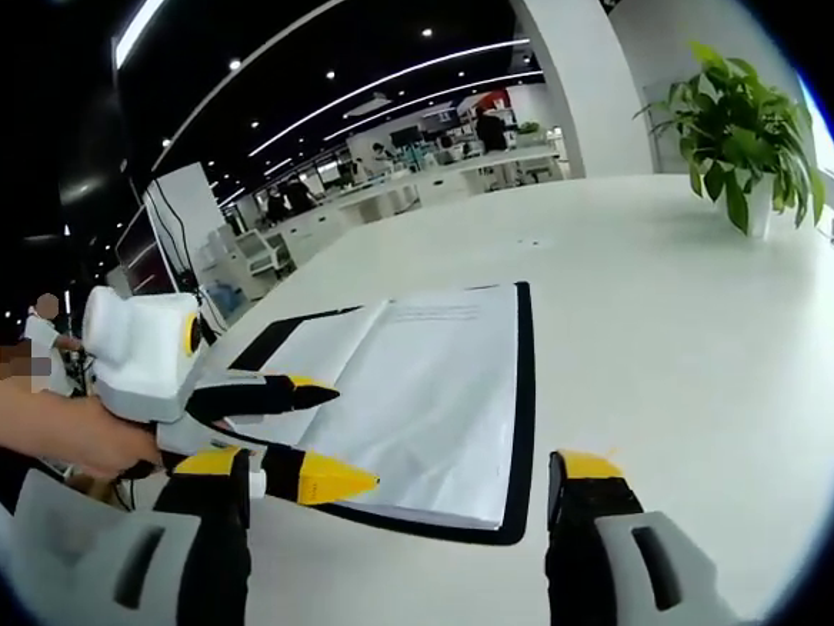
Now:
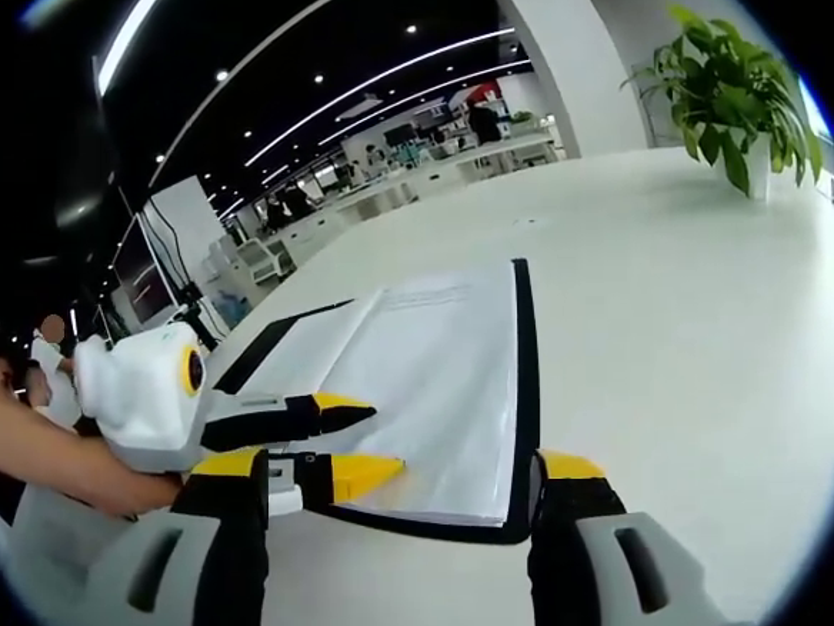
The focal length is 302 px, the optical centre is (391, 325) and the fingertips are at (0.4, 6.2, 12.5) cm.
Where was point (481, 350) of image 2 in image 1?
[484, 367]
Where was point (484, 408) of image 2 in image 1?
[486, 418]
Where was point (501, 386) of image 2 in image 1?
[502, 400]
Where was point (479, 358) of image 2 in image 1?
[481, 374]
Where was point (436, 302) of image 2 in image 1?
[442, 317]
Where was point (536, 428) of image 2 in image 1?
[531, 440]
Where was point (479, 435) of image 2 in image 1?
[480, 443]
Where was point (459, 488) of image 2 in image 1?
[461, 490]
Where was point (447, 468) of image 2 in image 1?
[451, 472]
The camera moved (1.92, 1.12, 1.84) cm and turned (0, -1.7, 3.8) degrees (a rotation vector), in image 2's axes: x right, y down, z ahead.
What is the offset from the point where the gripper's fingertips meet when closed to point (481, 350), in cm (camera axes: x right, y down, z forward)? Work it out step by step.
In image 1: (484, 367)
Lens distortion: small
Without the rotation = (484, 367) rotated by (0, 1.7, -3.8) degrees = (497, 361)
Parallax in x = 497 − 481 = 16 px
Pixels from centre = 497 − 391 = 106 px
Depth = (focal length × move right − pixels from centre × move ahead) ÷ parallax = (302 × 1.92 − 106 × 1.84) ÷ 16 = (579.84 − 195.04) ÷ 16 = 384.8 ÷ 16 = 24.1 cm
Right of the camera ≈ 7.5 cm
Down from the camera ≈ 2.1 cm
From the fingertips = (right, down, depth) − fingertips = (7.5, 2.1, 24.1) − (0.4, 6.2, 12.5) = (7.1, -4.1, 11.6) cm
Between the fingers? no
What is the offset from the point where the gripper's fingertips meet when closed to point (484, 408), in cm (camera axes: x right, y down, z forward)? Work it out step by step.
In image 1: (486, 418)
Lens distortion: too large to triangulate
Depth ≈ 18.3 cm
Right of the camera ≈ 6.0 cm
Down from the camera ≈ 5.3 cm
From the fingertips = (right, down, depth) − fingertips = (6.0, 5.3, 18.3) − (0.4, 6.2, 12.5) = (5.6, -0.9, 5.8) cm
Between the fingers? no
